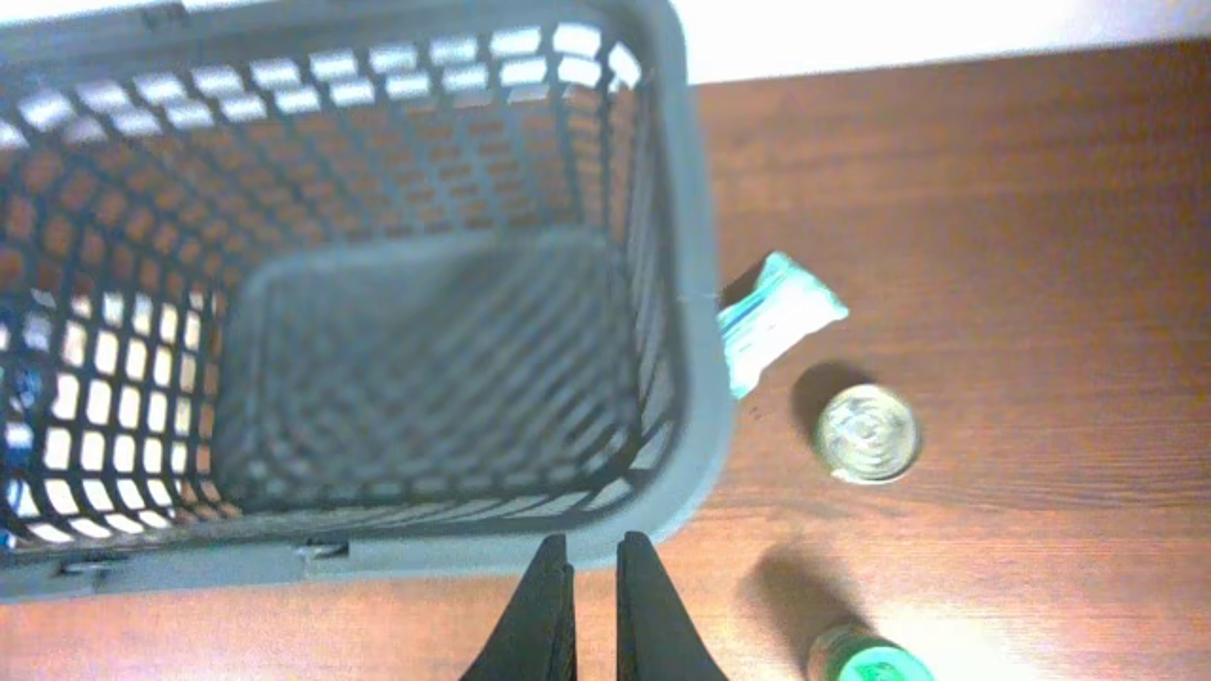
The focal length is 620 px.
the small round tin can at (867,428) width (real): 75 mm.
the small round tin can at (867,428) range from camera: 476 mm.
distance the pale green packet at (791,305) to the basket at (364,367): 367 mm.
